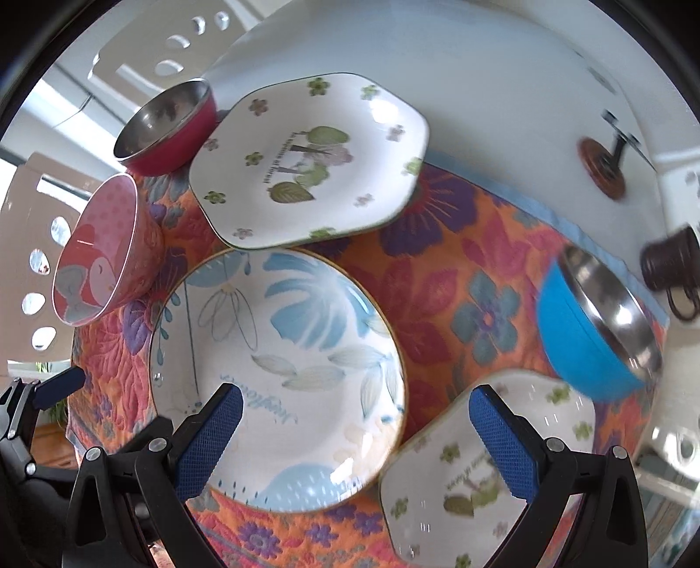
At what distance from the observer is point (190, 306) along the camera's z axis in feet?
0.640

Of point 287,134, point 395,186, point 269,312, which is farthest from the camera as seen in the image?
point 287,134

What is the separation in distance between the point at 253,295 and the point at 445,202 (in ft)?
0.577

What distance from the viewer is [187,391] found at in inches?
7.87

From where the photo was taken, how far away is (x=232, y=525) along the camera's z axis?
19.0 cm

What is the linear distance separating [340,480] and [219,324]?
6.16 inches

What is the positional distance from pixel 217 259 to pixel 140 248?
2.96 inches

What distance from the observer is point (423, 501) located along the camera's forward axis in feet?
0.604

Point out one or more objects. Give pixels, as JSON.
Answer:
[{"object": "blue steel bowl", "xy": [600, 323]}, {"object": "small wooden stand", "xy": [604, 166]}, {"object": "white table", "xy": [438, 57]}, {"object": "dark brown cup", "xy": [674, 271]}]

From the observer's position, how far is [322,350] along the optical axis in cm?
19.8

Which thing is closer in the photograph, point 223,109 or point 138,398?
point 138,398

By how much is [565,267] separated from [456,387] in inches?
4.69

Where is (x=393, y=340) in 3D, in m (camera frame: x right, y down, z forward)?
(0.026, 0.019, 0.169)

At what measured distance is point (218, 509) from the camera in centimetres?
19.3

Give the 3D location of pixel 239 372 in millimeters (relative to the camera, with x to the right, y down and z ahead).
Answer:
(-91, 51, 202)

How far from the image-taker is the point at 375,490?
189mm

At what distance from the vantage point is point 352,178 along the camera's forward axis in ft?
0.687

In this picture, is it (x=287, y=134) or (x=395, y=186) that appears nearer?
(x=395, y=186)
